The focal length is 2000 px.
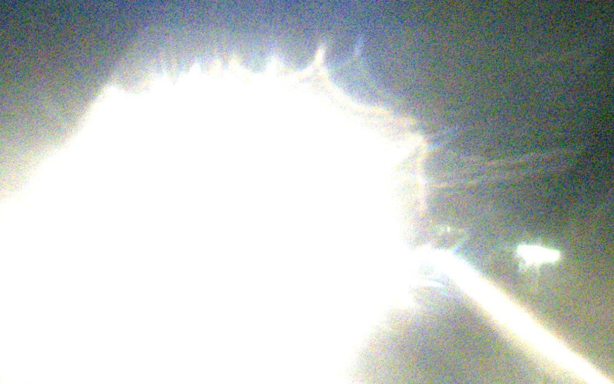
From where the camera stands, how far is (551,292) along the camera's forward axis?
34.1 metres

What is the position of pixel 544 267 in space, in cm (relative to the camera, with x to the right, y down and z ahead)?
(407, 129, 3410)

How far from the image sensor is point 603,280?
3786 cm

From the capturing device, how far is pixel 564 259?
34144 millimetres

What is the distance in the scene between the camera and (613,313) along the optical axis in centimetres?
3019

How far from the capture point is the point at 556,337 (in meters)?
24.7

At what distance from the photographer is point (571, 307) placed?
33.4 metres

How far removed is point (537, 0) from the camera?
2196 inches

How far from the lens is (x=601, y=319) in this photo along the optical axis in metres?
30.1

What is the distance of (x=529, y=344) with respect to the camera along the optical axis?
2494 cm
